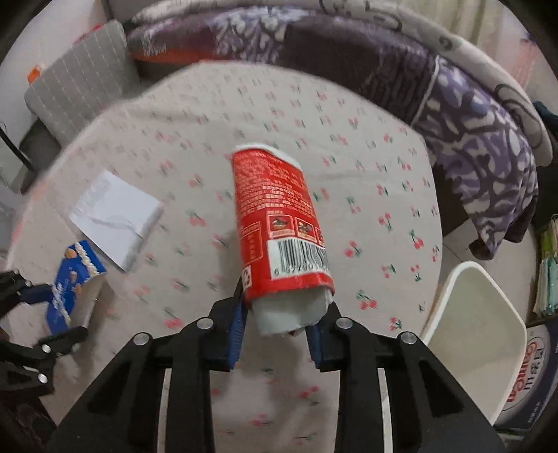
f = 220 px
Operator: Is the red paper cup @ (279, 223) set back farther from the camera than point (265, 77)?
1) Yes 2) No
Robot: 2
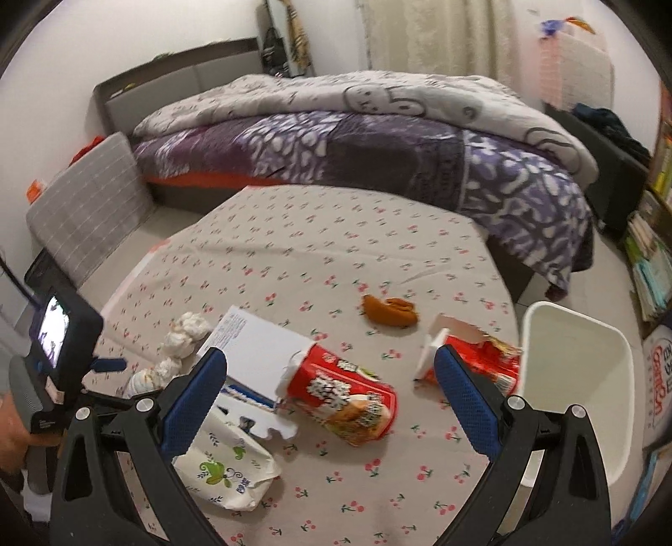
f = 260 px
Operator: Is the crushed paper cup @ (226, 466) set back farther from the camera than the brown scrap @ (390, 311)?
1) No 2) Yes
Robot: 1
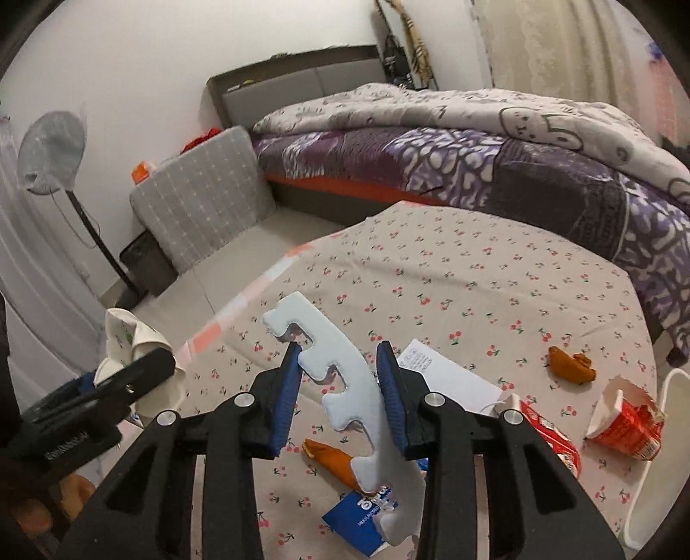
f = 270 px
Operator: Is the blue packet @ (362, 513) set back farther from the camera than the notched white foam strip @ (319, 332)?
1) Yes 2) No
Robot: 1
